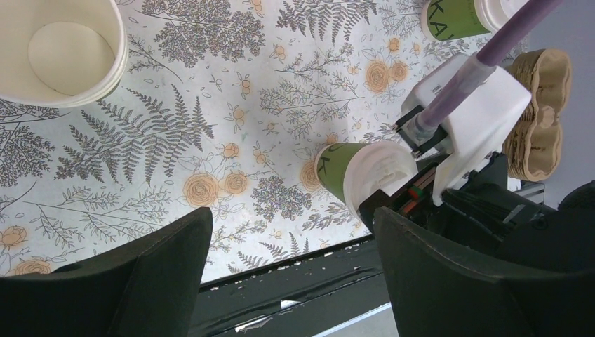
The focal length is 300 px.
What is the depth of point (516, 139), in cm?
50.4
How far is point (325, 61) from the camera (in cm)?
39.8
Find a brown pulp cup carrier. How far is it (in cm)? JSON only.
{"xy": [539, 69], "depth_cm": 51.8}
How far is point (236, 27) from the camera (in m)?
0.34
